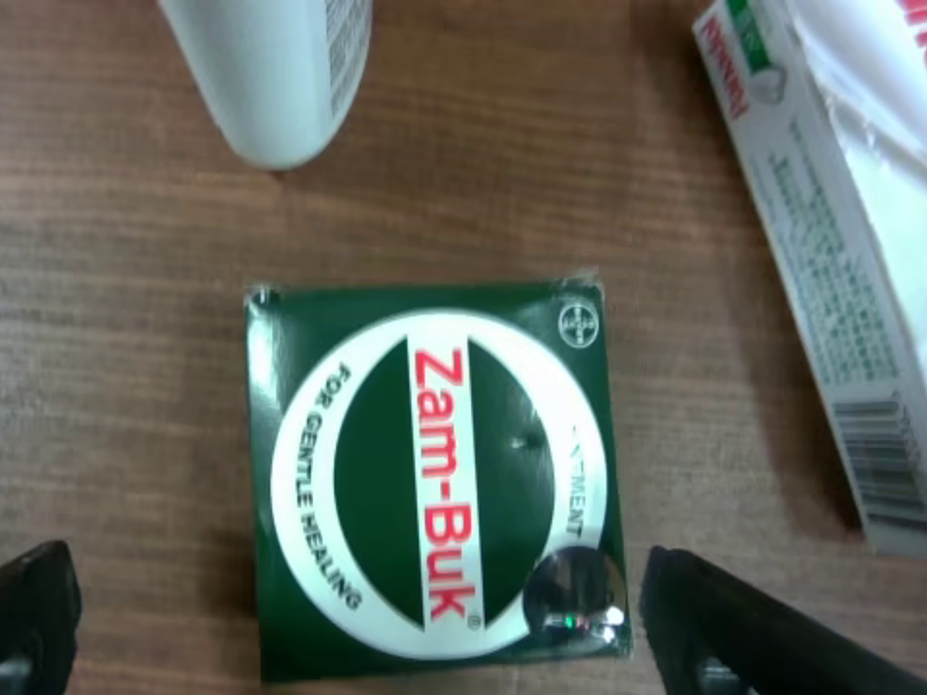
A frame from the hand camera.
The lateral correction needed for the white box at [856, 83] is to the right.
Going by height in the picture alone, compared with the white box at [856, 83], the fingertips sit lower.
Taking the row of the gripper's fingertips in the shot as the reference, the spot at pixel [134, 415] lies above it.
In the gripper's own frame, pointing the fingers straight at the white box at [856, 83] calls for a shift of 8.7 cm right and 6.8 cm up.
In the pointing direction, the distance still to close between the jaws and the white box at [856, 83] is 5.2 cm.
